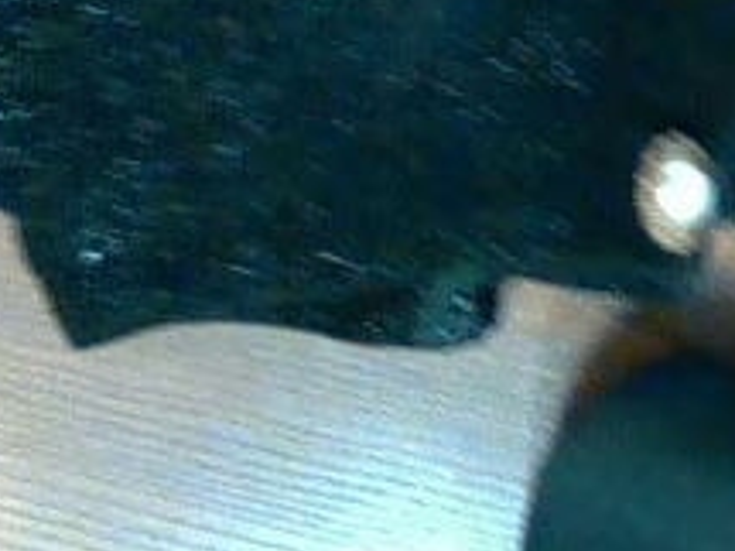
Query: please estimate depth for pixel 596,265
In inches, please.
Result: Pixel 596,265 sits about 9.0 inches away.
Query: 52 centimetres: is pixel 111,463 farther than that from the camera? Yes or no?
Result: No
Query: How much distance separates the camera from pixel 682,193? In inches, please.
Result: It's about 8.9 inches away.
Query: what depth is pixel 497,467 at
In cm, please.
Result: That's 30.0 centimetres.
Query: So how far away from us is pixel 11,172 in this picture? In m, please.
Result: 0.283 metres.
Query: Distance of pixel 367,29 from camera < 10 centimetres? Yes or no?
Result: No
